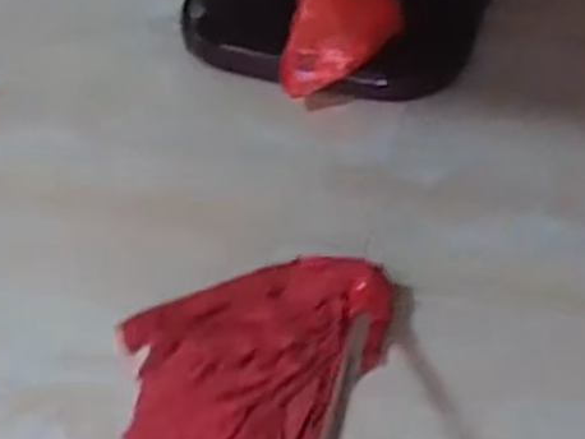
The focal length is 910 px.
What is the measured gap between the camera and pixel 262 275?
4.276ft

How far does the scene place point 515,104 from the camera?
1.600 metres

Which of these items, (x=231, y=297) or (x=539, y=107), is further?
(x=539, y=107)

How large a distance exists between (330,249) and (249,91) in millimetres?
366

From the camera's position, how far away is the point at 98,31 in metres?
1.673

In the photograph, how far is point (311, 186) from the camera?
1.408 m

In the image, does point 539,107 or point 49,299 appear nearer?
point 49,299

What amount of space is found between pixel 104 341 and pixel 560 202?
2.308ft

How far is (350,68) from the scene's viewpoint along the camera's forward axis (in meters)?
1.471

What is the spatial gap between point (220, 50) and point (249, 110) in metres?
0.154

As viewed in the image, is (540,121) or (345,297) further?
(540,121)

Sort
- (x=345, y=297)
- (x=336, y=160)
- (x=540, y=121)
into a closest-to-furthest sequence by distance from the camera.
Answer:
(x=345, y=297)
(x=336, y=160)
(x=540, y=121)

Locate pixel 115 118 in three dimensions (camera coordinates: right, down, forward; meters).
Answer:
(-0.296, -0.171, 1.555)

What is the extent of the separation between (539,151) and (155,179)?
24.17 inches

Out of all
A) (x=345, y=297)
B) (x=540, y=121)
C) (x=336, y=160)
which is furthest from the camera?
(x=540, y=121)

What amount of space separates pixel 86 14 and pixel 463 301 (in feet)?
2.932

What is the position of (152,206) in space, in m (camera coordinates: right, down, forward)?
(-0.215, -0.021, 1.424)

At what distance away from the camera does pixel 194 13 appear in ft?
5.368

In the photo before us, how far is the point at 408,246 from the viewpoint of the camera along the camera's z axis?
4.353 feet

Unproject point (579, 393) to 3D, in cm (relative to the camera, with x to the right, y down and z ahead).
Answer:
(38.8, 23.7, 121.1)

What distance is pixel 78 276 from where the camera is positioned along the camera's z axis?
1362 millimetres

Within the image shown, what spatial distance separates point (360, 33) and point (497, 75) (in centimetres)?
29.7

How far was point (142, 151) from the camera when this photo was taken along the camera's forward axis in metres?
1.499
